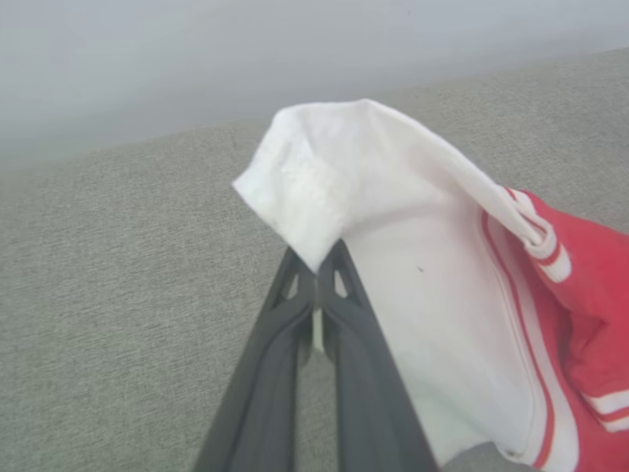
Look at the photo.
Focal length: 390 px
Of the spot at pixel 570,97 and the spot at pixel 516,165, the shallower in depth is the spot at pixel 516,165.
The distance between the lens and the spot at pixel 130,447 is 18 cm.
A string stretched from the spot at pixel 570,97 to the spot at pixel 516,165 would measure 12 cm.
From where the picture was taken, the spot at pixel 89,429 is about 18 cm away.
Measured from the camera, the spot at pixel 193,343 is 20 cm away.
